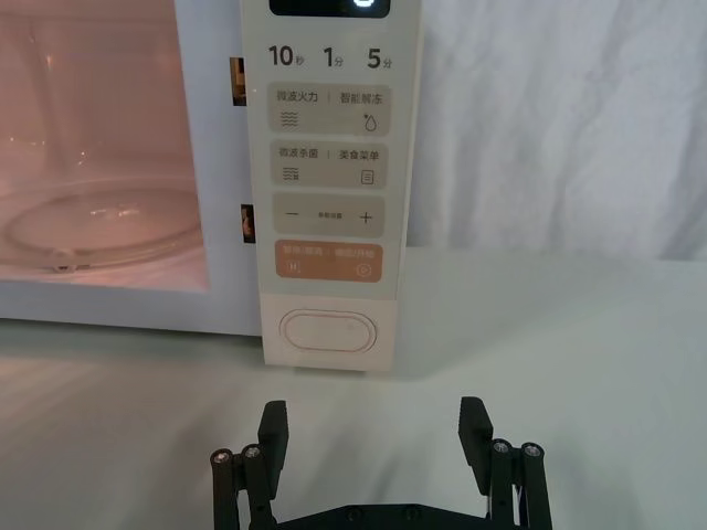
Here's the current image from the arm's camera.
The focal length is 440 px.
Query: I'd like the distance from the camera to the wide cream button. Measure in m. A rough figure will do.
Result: 0.26
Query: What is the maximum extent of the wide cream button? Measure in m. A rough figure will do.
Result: 0.06
